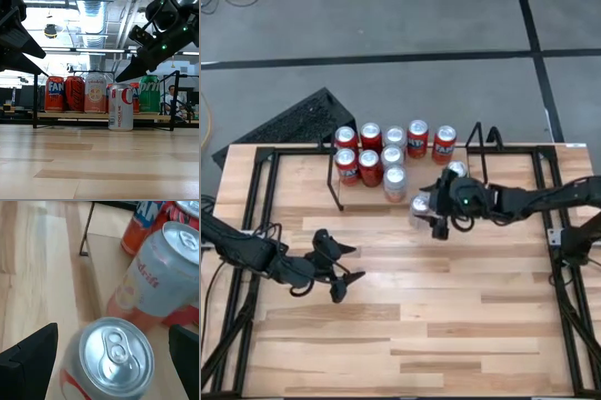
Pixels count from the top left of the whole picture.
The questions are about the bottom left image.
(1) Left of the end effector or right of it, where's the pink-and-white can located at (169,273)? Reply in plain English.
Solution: To bring the tool in line with the pink-and-white can located at (169,273), nudge it right.
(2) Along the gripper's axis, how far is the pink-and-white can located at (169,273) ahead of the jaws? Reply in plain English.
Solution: Measured along the approach axis, the fingertips are short of the pink-and-white can located at (169,273) by 4.5 cm.
